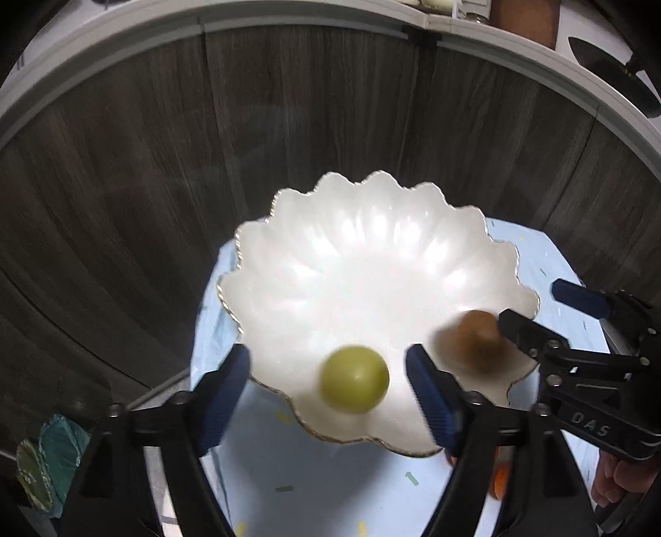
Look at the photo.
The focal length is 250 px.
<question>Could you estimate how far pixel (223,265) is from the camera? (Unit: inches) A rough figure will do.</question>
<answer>The scene depth at pixel (223,265) is 11 inches.</answer>
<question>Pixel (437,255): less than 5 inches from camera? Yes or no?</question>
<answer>No</answer>
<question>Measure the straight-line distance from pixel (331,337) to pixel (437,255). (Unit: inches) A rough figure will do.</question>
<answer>Pixel (331,337) and pixel (437,255) sit about 6 inches from each other.</answer>
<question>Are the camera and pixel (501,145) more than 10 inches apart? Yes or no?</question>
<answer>Yes</answer>
